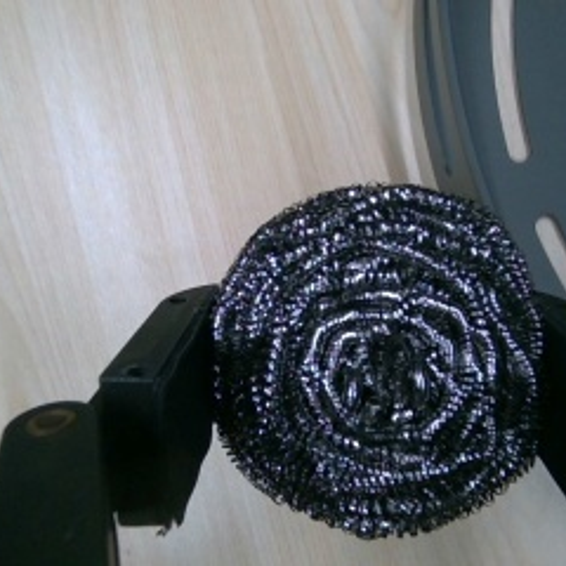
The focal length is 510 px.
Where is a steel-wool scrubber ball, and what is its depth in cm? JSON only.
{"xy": [378, 336], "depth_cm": 6.6}
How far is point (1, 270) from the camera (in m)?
0.184
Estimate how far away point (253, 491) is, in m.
0.180
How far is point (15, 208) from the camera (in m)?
0.185
